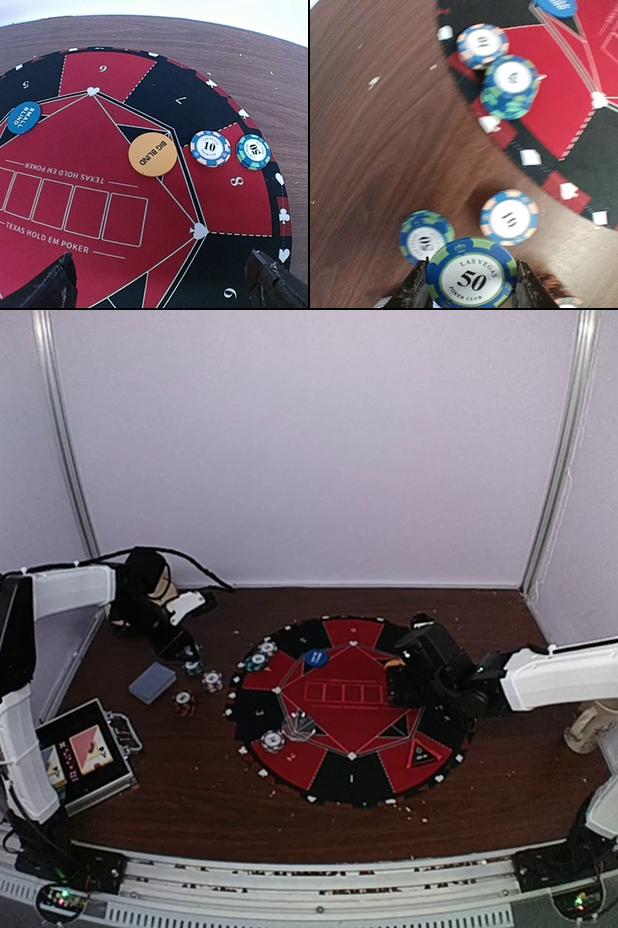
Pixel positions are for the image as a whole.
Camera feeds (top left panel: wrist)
Question: Roughly how much farther back than point (112, 182) is point (182, 38)? I need it in millimeters.
Answer: approx. 117 mm

Question: Work out how far the teal chip near (253, 151) is from the orange Big Blind button near (153, 154). I need it in millimeters.
Answer: approx. 109 mm

Question: depth from camera for point (179, 281)
I need it in millimeters.
Answer: approx. 166 mm

Question: Give the depth of the blue Small Blind button near (23, 117) relative to the camera. I need it in millimeters.
Answer: approx. 235 mm

Question: In three-dimensional space, how far apart are point (112, 182) and the blue Small Blind button near (23, 117)? I need it in millimeters.
Answer: approx. 144 mm

